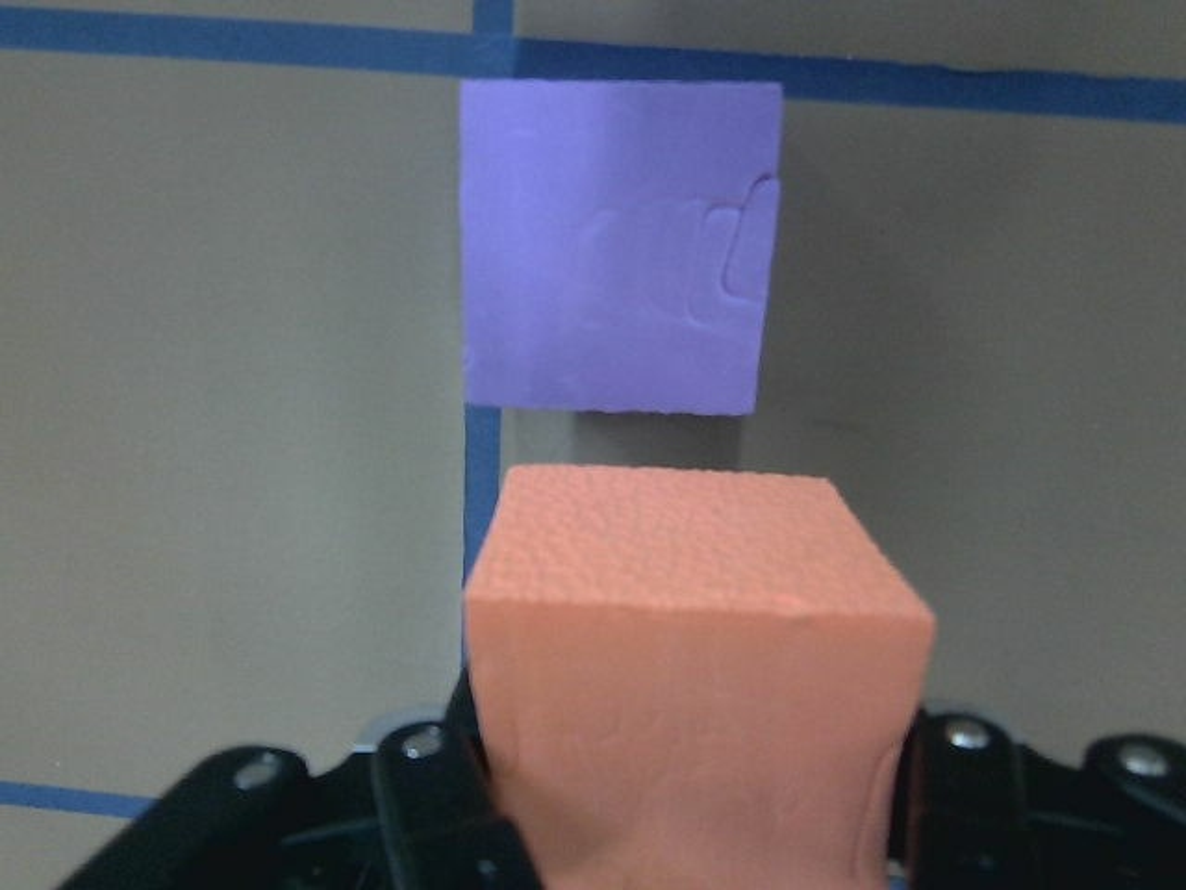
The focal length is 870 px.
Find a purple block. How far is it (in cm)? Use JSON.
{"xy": [621, 240], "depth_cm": 16.3}
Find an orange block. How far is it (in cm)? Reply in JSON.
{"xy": [695, 675], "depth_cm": 10.6}
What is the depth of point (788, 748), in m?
0.110
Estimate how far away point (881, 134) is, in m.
0.214
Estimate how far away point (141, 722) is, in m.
0.284
